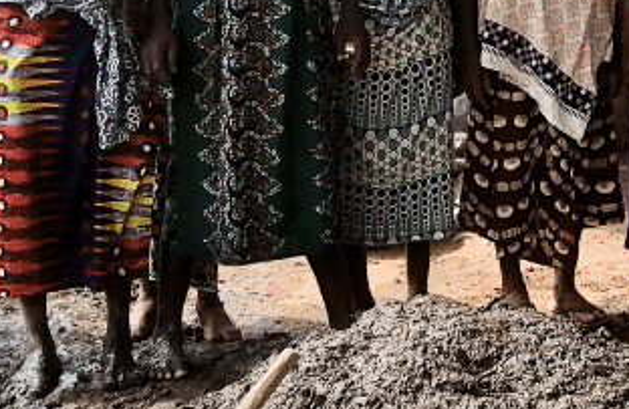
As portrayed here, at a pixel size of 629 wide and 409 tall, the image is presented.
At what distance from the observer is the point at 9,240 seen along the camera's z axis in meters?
3.43

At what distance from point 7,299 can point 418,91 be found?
6.08 ft

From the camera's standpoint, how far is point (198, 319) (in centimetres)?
417

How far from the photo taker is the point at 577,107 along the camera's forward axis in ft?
12.1

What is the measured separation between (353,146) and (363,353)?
0.76m

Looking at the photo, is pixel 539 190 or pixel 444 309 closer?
pixel 444 309

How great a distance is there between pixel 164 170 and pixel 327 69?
0.53 metres

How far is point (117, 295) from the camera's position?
3.55m

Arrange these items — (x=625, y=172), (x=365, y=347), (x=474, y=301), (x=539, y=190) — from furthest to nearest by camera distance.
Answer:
(x=625, y=172)
(x=474, y=301)
(x=539, y=190)
(x=365, y=347)

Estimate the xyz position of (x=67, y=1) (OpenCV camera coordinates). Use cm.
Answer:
(-63, -53, 328)

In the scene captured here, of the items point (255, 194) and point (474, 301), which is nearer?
point (255, 194)

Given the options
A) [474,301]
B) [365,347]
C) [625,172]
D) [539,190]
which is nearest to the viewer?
[365,347]

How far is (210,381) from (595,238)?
2.41 meters

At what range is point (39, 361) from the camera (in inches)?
141

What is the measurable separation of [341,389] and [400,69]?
1040mm

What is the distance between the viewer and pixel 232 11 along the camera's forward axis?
3314 mm

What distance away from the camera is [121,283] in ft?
11.6

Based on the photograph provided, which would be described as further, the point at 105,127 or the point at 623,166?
the point at 623,166

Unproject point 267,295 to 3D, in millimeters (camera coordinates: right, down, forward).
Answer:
(-171, 332, 4722)

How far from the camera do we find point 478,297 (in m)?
4.61

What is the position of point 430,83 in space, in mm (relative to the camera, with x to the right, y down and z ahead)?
(341, -355, 3665)

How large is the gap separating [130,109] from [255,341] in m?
0.95

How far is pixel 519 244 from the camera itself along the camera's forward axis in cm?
386
